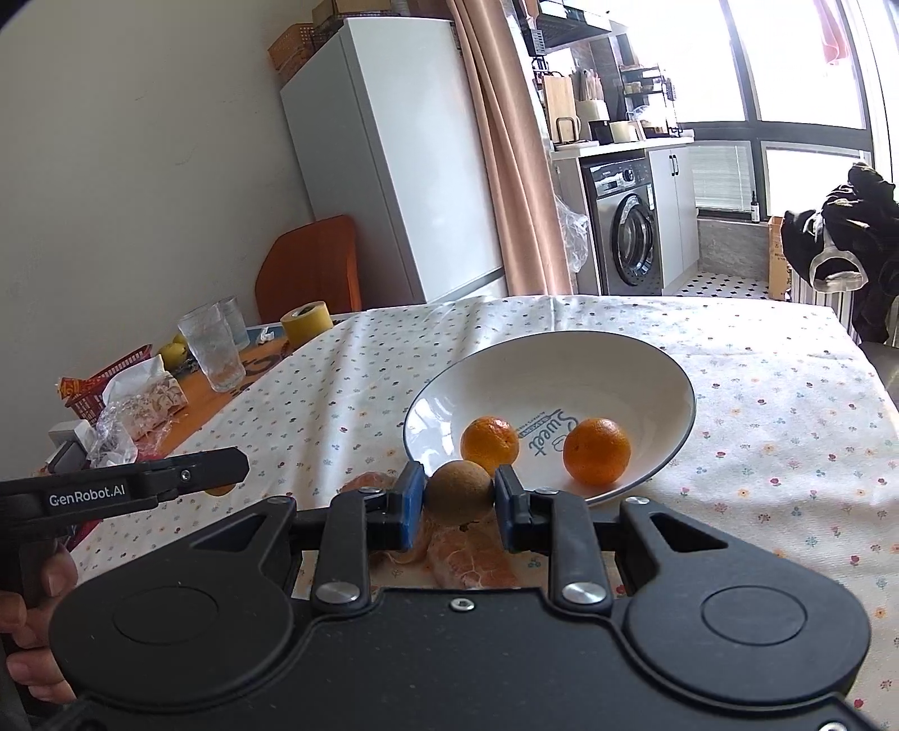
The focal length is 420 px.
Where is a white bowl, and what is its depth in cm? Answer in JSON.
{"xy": [663, 369], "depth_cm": 29.1}
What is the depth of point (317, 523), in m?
0.087
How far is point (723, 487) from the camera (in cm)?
21.7
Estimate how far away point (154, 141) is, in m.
0.933
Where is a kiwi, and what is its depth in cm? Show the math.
Pixel: (459, 491)
Edges: (458, 460), (458, 524)
Apparent size = 524 - 460 = 64 px
Actual size ≈ 2.0 cm
Distance from the camera = focal length × actual size / apparent size = 420 × 2.0 / 64 = 13.1 cm
